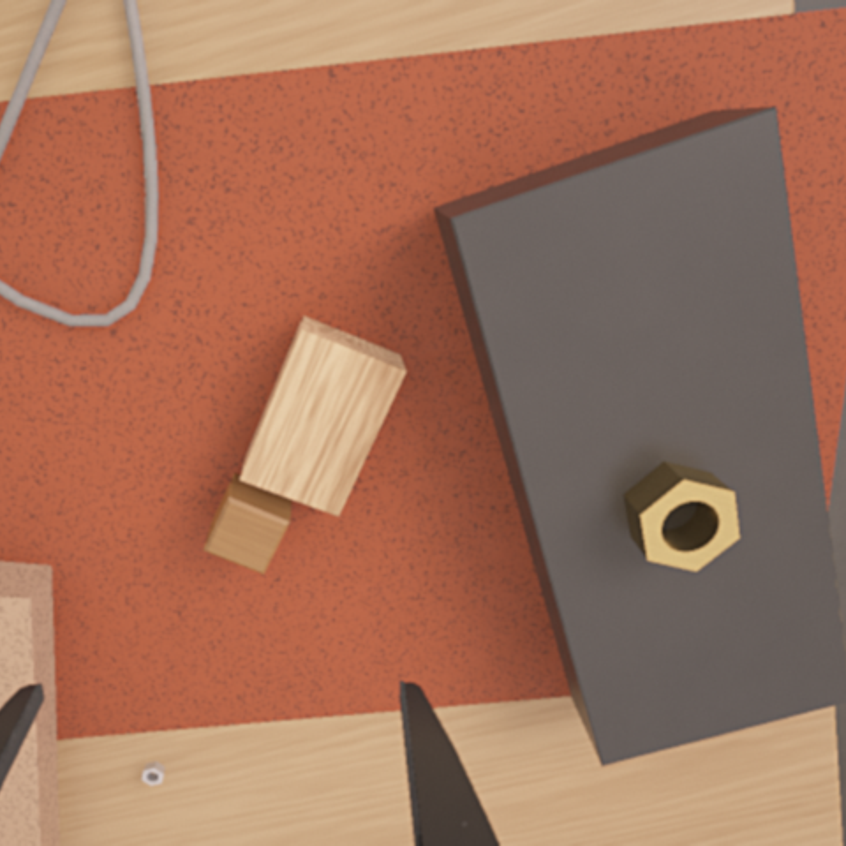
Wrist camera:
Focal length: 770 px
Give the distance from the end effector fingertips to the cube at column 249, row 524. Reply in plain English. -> Straight-line range from the fingertips to the cube at column 249, row 524: 13.7 centimeters.
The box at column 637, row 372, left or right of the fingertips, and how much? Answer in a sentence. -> The left/right gap between the gripper fingers and the box at column 637, row 372 measures 12.9 centimeters right.
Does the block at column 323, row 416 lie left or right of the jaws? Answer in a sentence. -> To center on the block at column 323, row 416, the arm must translate right.
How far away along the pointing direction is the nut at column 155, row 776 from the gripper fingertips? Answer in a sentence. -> The approach depth from the fingertips to the nut at column 155, row 776 is about 14.9 centimeters.
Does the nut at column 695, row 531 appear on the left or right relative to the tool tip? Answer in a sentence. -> From the hand's current position, the nut at column 695, row 531 is to the right.
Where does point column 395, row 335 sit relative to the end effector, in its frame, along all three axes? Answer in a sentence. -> The move that takes the tool tip to point column 395, row 335, in its own frame, is 4.9 centimeters right, 3.3 centimeters up and 16.3 centimeters forward.
